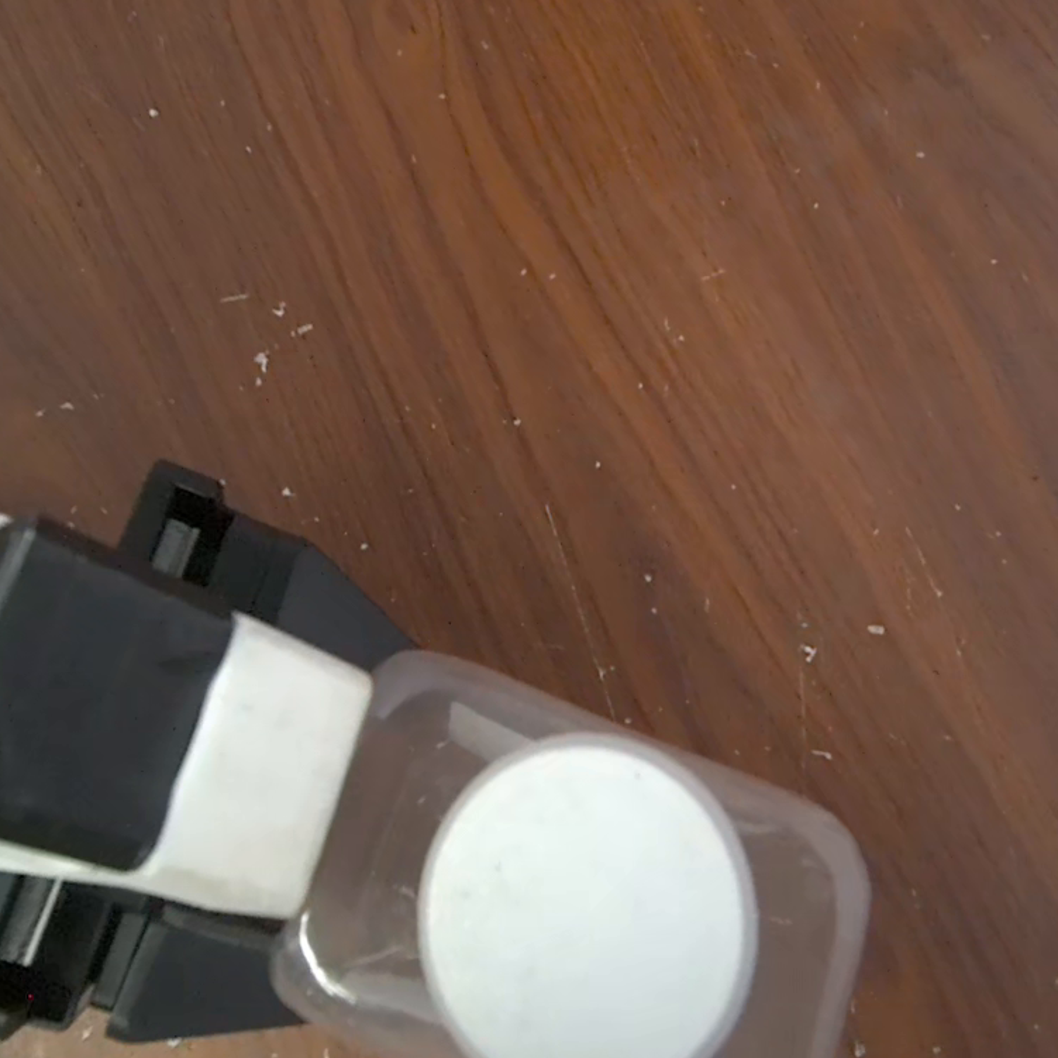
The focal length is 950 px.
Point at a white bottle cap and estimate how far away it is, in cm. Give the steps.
Location: (589, 888)
Edge pixels: (419, 924), (755, 924)
Size in the image = 755 - 419 = 336 px
Real size ~ 4.0 cm
Depth = focal length * real size / size in the image = 950 * 4.0 / 336 = 11.3 cm
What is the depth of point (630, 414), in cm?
32.0
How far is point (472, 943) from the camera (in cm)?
11.2
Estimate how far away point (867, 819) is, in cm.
28.7
